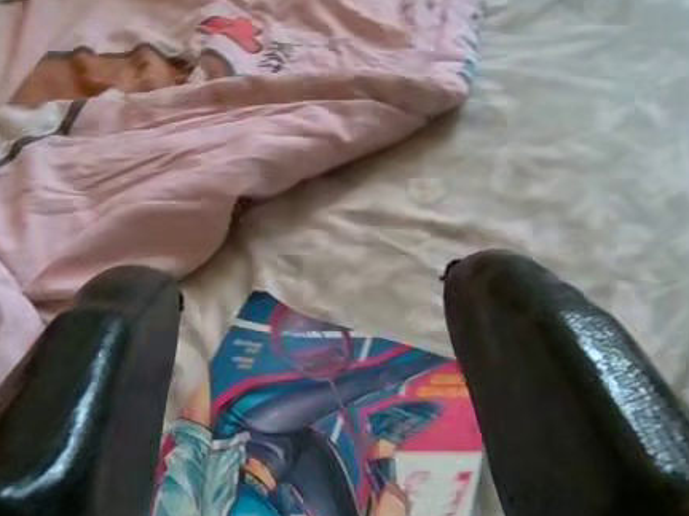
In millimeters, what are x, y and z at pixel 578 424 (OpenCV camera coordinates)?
(23, 17, 64)

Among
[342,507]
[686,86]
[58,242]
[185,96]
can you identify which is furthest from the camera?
[686,86]

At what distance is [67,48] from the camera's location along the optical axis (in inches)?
22.43

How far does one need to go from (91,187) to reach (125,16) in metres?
0.292

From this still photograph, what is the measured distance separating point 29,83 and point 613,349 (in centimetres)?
56.4

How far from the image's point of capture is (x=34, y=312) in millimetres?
327

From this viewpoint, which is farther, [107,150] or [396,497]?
[107,150]

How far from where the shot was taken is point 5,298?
31.9 centimetres

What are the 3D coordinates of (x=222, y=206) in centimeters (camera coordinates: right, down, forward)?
(-7.7, -3.2, 39.6)

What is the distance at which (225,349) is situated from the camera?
0.335 meters

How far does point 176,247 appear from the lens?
385mm

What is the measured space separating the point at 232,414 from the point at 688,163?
410 mm

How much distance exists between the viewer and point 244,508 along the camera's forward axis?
277 mm

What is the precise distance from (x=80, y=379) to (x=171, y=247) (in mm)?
331

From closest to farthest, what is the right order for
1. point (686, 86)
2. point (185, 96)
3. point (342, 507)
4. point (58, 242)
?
point (342, 507) → point (58, 242) → point (185, 96) → point (686, 86)

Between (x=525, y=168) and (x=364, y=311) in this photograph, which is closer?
(x=364, y=311)

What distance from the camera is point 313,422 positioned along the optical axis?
1.028 feet

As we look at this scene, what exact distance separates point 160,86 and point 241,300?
23.4 centimetres

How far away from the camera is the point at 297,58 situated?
0.572 meters

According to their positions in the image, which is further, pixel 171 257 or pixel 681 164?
pixel 681 164

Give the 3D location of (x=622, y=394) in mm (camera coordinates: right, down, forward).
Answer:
(27, 13, 63)

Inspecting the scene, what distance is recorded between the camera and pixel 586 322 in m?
0.072

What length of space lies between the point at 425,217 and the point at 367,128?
0.081 metres
